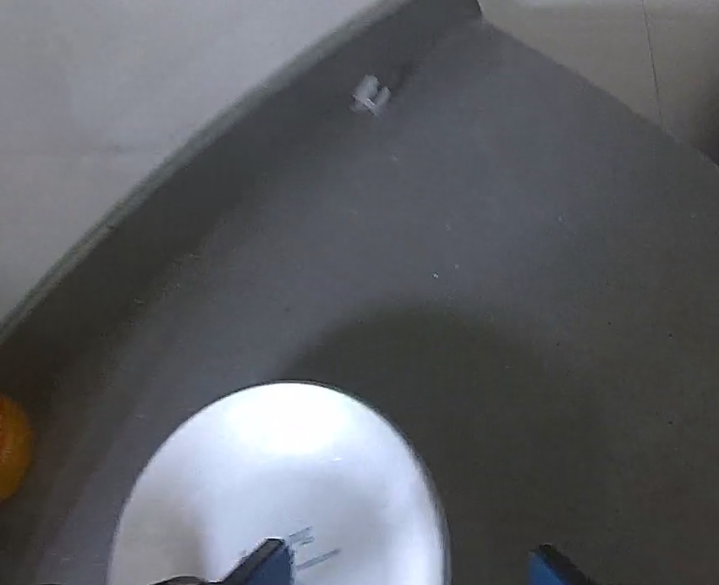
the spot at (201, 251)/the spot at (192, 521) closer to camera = the spot at (192, 521)
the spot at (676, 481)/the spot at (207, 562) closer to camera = the spot at (676, 481)
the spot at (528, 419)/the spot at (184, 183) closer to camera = the spot at (528, 419)
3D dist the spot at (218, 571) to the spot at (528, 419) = 16.9 cm
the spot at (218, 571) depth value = 28.5 cm
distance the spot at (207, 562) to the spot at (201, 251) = 21.1 cm
